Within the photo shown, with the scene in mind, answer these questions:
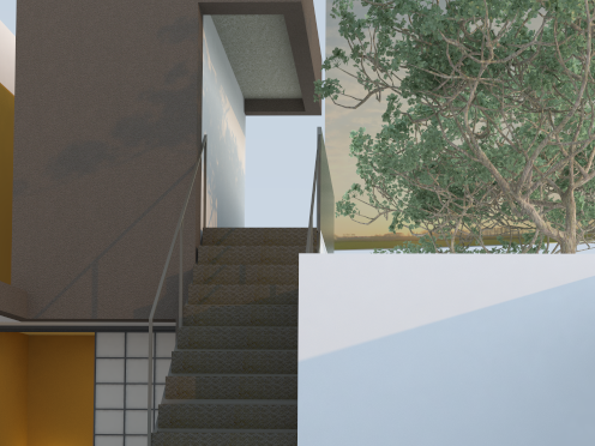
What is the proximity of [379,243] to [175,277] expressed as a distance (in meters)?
12.6

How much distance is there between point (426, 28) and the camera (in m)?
9.09

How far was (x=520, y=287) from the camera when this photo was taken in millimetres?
7718

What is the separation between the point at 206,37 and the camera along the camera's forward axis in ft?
36.4

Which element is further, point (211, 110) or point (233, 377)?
point (211, 110)

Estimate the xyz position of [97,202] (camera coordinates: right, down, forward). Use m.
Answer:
(-1.89, -0.18, 10.30)

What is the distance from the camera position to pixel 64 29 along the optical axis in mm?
10644

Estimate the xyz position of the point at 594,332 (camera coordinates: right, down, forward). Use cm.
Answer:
(216, 79, 761)

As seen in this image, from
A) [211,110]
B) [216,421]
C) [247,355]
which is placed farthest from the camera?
[211,110]

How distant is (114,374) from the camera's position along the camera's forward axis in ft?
35.3

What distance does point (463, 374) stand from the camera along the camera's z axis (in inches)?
300

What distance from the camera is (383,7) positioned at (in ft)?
33.7

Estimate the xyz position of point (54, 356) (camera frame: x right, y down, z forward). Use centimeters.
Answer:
(-310, 171, 1357)

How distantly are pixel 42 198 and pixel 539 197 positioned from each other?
24.7ft

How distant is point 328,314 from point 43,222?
3699 mm

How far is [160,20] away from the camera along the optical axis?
1059cm

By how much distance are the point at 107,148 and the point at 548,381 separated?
4953 mm

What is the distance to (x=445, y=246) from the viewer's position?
2199 centimetres

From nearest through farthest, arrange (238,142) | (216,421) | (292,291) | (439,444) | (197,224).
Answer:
1. (439,444)
2. (216,421)
3. (292,291)
4. (197,224)
5. (238,142)

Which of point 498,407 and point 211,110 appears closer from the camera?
point 498,407

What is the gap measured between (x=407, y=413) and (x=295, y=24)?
16.1 feet

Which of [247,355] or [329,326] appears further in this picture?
[247,355]

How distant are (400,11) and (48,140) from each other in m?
3.57
